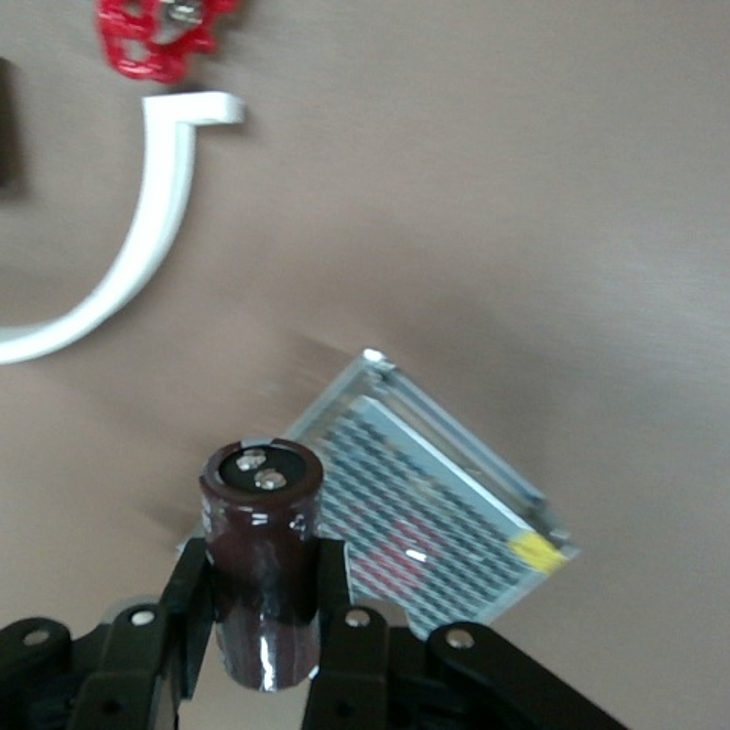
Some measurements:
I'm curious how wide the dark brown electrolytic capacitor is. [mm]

26

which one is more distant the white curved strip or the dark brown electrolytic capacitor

white curved strip

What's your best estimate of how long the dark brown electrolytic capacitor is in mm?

66

